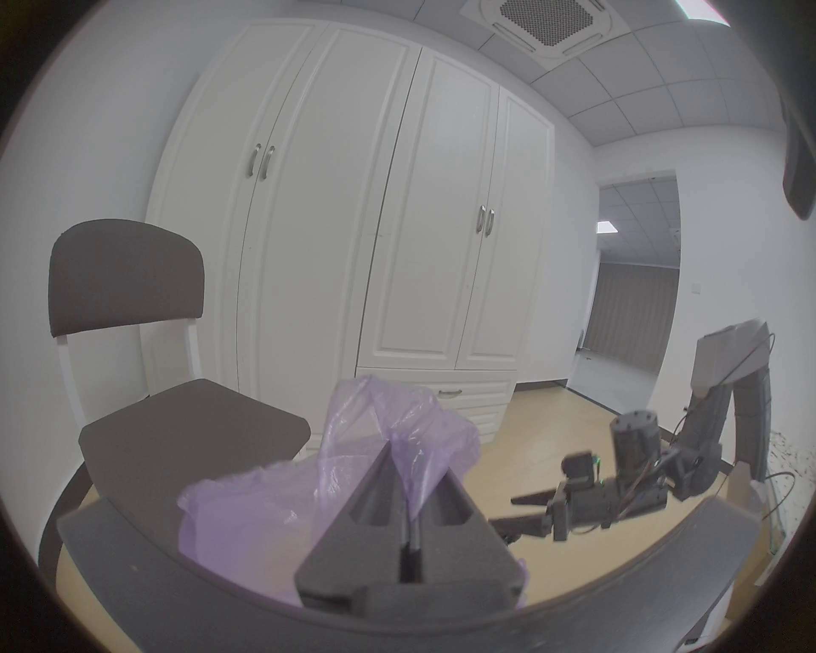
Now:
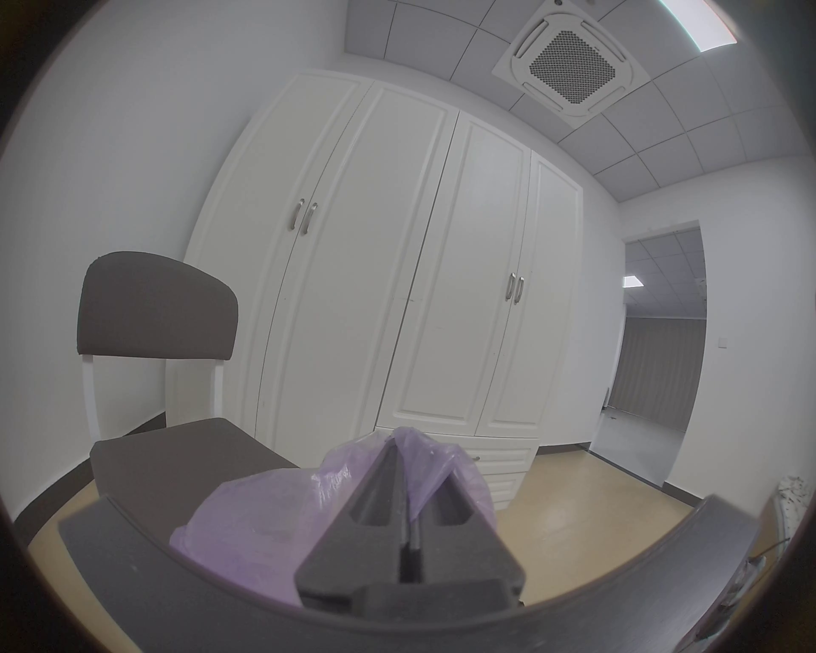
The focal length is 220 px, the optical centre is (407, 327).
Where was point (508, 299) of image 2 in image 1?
[478, 231]
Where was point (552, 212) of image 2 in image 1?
[522, 148]
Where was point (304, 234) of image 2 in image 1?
[263, 179]
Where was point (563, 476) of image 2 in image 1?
[543, 410]
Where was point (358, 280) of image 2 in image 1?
[323, 220]
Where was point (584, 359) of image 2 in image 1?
[558, 298]
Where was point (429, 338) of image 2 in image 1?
[401, 273]
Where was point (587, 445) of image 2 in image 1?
[564, 382]
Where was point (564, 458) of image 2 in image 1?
[543, 393]
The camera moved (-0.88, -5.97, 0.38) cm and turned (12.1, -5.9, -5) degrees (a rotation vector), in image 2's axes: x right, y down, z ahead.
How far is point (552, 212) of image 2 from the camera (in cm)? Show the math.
In image 1: (522, 148)
Lens distortion: too large to triangulate
Depth ≈ 84.1 cm
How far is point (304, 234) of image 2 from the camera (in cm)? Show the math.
In image 1: (263, 179)
Lens distortion: too large to triangulate
Depth ≈ 62.3 cm
